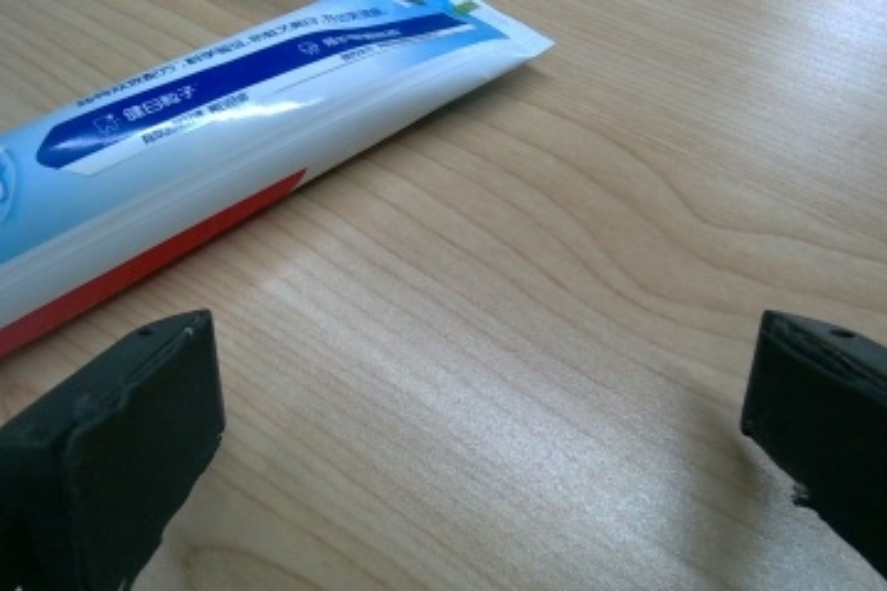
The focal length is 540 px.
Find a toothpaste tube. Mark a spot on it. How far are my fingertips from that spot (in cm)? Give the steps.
Where the fingertips would meet: at (475, 326), depth ≈ 11.2 cm
Toothpaste tube: at (55, 213), depth ≈ 10.3 cm
Ahead = object depth − fingertip depth = 10.3 − 11.2 = -0.9 cm
Right of the fingertips ≈ -8.2 cm
Down from the fingertips ≈ -2.2 cm
Straight-line distance = √(ahead² + right² + down²) = √((-0.9)² + (-8.2)² + (-2.2)²) = 8.5 cm
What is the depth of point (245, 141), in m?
0.12
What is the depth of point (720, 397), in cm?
10.5
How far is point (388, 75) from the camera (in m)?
0.13
